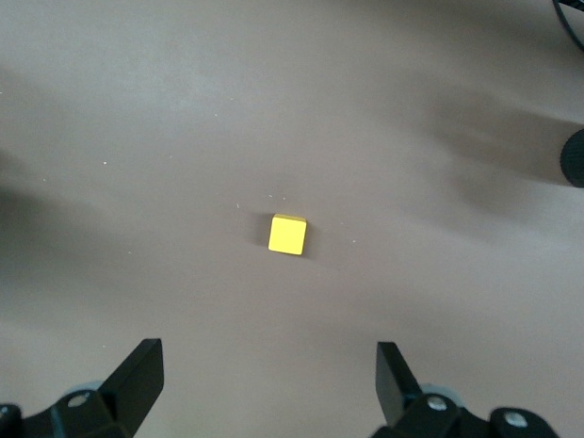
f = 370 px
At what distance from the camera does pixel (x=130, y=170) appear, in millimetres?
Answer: 577 millimetres
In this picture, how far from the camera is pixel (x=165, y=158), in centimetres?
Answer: 57.3 centimetres
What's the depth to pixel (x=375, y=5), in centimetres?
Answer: 53.4 centimetres
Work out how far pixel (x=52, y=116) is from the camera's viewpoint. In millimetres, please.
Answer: 568 millimetres
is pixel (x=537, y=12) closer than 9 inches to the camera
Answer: No
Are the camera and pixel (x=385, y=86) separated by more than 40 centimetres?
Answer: Yes
